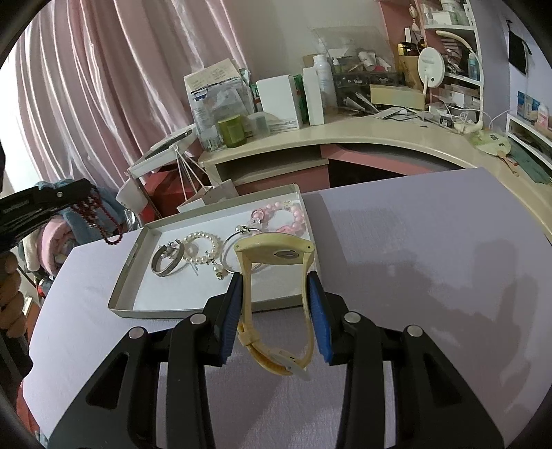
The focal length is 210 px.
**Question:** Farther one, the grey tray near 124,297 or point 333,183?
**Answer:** That would be point 333,183.

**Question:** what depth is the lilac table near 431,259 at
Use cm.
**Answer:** Looks like 19.5 cm.

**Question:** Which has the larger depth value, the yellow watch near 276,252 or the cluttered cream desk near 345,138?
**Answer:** I think the cluttered cream desk.

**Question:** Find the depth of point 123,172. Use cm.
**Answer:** 91.1 cm or so.

